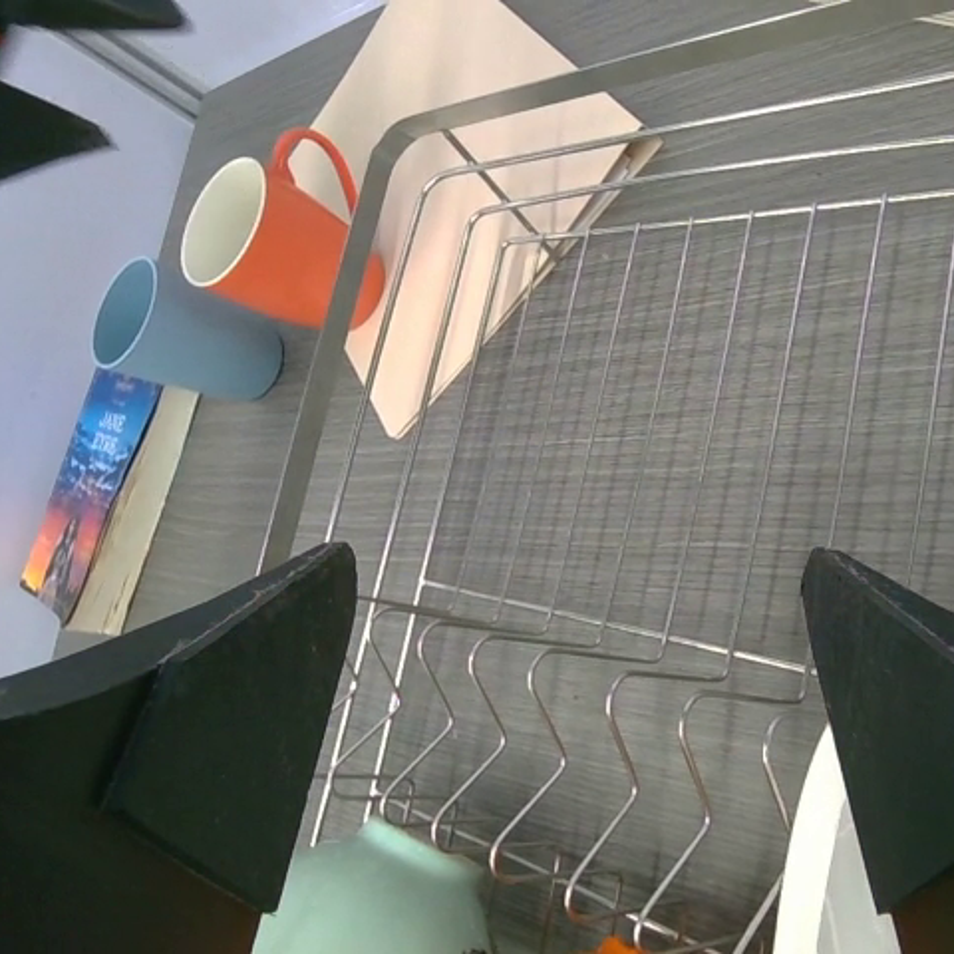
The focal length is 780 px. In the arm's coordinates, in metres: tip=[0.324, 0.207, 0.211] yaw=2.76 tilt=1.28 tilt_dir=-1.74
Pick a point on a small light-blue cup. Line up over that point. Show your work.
Small light-blue cup: at (163, 332)
Where the gripper would land: (863, 661)
Gap right in the picture ≈ -0.381 m
Gap up in the picture ≈ 0.213 m
Picture right, in the arm's axes = (cos(yaw), sin(yaw)) = (cos(2.76), sin(2.76)) = (-0.928, 0.372)
Picture up, in the arm's axes = (-sin(yaw), cos(yaw)) = (-0.372, -0.928)
Move = gap right · picture right + gap up · picture up = -0.381 · (-0.928, 0.372) + 0.213 · (-0.372, -0.928) = (0.274, -0.339) m
New position = tip + move = (0.324, 0.207) + (0.274, -0.339) = (0.598, -0.132) m
Distance to move = √(0.274² + (-0.339)²) = 0.436 m
Lined up already (within 0.02 m)? 0.436 ≥ 0.02, so no
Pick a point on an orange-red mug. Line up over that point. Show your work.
Orange-red mug: at (261, 243)
Where the gripper would land: (863, 661)
Gap right in the picture ≈ -0.281 m
Gap up in the picture ≈ 0.238 m
Picture right, in the arm's axes = (cos(yaw), sin(yaw)) = (cos(2.76), sin(2.76)) = (-0.928, 0.372)
Picture up, in the arm's axes = (-sin(yaw), cos(yaw)) = (-0.372, -0.928)
Move = gap right · picture right + gap up · picture up = -0.281 · (-0.928, 0.372) + 0.238 · (-0.372, -0.928) = (0.172, -0.325) m
New position = tip + move = (0.324, 0.207) + (0.172, -0.325) = (0.496, -0.118) m
Distance to move = √(0.172² + (-0.325)²) = 0.368 m
Lined up already (within 0.02 m)? 0.368 ≥ 0.02, so no
